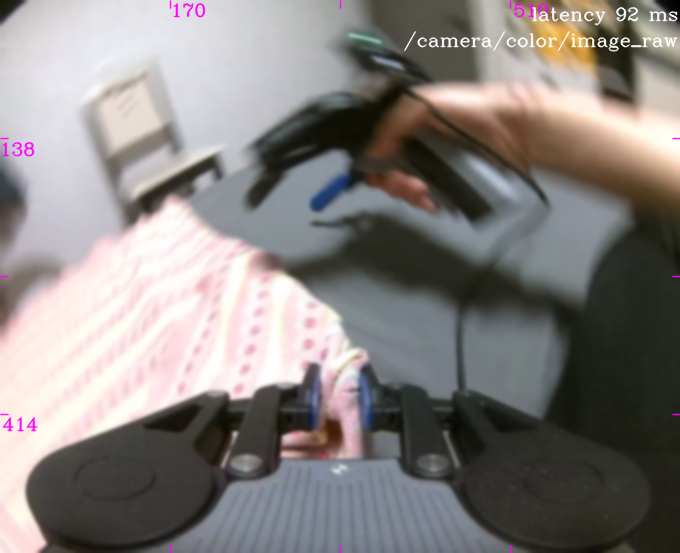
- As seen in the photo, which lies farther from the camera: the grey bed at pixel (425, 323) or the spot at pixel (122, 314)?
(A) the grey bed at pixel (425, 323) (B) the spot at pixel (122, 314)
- B
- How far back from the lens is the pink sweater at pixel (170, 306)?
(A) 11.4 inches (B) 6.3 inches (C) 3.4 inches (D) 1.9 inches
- A
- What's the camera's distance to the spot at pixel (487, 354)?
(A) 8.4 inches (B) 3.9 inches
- A
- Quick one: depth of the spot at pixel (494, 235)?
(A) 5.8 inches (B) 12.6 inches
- B
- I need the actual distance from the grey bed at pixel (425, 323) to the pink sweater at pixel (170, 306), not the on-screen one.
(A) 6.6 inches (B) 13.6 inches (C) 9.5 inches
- C
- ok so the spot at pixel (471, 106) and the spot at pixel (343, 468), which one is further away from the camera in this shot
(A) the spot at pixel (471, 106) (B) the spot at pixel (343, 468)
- A
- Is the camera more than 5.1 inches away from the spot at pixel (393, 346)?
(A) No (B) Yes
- B
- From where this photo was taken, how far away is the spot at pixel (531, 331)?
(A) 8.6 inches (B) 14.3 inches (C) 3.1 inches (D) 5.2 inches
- A
